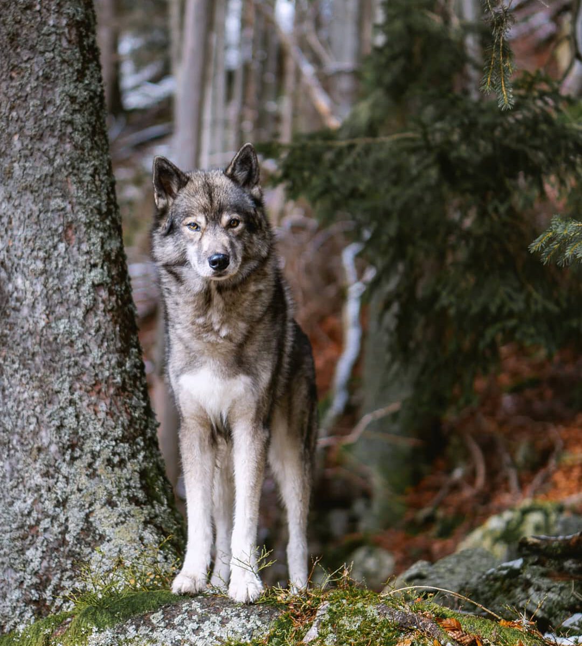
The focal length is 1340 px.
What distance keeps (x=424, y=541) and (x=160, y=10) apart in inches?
951

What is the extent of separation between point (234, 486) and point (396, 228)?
3.97 meters

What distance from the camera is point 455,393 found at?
17250 mm

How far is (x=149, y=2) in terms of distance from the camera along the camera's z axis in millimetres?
38906

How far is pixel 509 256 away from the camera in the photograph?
1130 cm

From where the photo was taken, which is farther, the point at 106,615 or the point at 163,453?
the point at 163,453

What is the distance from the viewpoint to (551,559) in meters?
7.94

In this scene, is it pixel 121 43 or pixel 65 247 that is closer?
pixel 65 247

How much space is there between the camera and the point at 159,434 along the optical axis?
740 inches

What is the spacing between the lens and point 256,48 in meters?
32.8

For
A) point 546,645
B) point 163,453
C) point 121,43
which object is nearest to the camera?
point 546,645

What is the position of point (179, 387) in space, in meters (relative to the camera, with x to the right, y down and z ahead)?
(-0.62, 0.36, 7.43)

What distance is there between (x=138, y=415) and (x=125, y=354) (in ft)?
1.14

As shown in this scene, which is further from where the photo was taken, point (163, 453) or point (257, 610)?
point (163, 453)

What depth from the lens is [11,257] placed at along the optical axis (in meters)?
7.04

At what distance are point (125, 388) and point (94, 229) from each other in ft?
2.94

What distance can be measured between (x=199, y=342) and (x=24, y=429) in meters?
1.09

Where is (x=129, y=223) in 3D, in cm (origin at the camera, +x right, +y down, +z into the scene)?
(-349, -216, 2883)

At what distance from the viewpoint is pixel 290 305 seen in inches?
340

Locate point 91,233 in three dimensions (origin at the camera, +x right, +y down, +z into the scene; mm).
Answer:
(-1092, -492, 7332)

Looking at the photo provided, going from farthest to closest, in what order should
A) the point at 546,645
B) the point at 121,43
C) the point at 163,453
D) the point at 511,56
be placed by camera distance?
the point at 121,43 > the point at 163,453 > the point at 511,56 > the point at 546,645

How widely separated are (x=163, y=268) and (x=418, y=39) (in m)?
7.33

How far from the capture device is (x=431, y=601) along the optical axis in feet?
20.3
